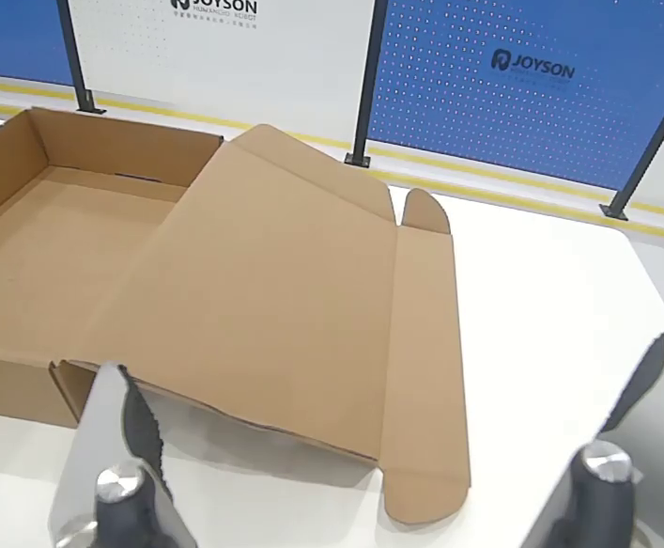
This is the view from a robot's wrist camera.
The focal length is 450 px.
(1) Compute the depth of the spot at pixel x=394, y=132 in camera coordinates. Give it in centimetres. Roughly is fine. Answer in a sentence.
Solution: The range from the camera to the spot at pixel x=394, y=132 is 252 centimetres.
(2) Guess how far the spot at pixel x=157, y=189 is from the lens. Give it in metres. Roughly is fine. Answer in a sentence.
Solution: In this image, the depth of the spot at pixel x=157, y=189 is roughly 0.53 metres.
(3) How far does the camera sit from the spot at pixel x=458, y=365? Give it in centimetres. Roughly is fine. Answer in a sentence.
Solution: In this image, the depth of the spot at pixel x=458, y=365 is roughly 37 centimetres.
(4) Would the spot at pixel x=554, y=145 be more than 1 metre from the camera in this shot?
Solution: Yes
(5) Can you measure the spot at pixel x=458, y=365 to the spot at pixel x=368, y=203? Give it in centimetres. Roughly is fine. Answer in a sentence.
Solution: The vector from the spot at pixel x=458, y=365 to the spot at pixel x=368, y=203 has a length of 23 centimetres.
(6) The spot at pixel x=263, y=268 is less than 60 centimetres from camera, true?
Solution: Yes
